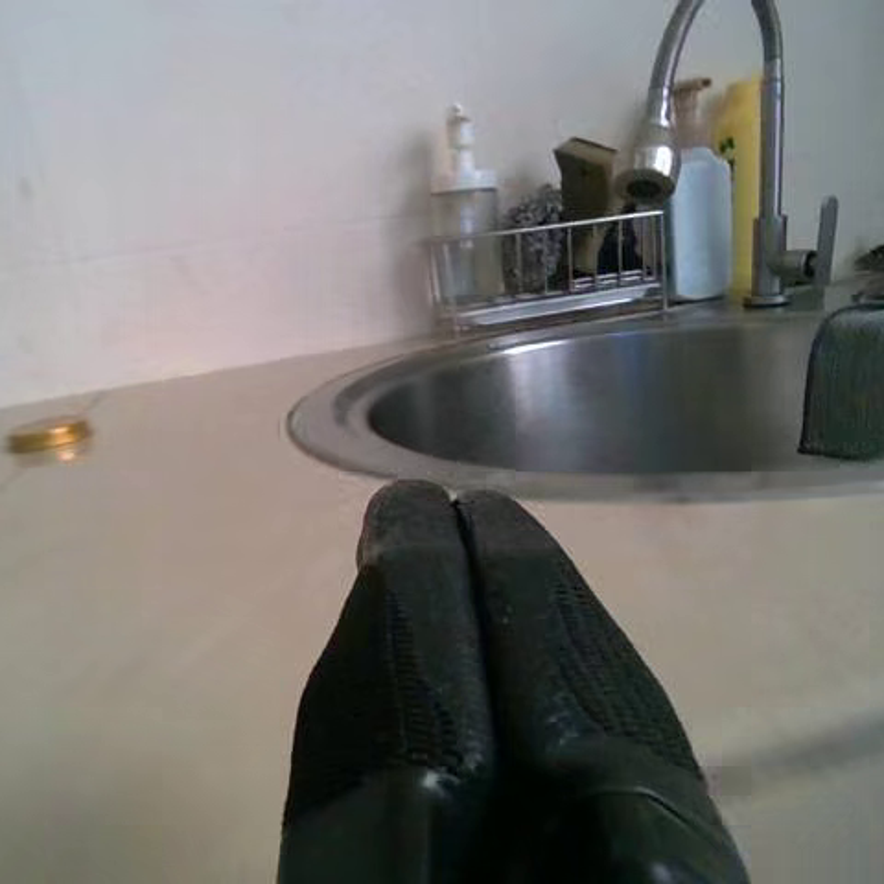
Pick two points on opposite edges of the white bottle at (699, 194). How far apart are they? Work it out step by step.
Physical size ~ 18.8 cm
Edges: (699, 80), (699, 299)
Apparent size = 299 - 80 = 219 px
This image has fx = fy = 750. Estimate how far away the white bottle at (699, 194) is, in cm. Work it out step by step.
Depth = focal length * physical size / apparent size = 750 * 18.8 / 219 = 64.4 cm
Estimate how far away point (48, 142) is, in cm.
59.6
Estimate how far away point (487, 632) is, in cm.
6.7
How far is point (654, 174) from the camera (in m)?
0.447
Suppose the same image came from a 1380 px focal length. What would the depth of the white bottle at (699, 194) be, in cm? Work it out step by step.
Depth = focal length * physical size / apparent size = 1380 * 18.8 / 219 = 118.5 cm
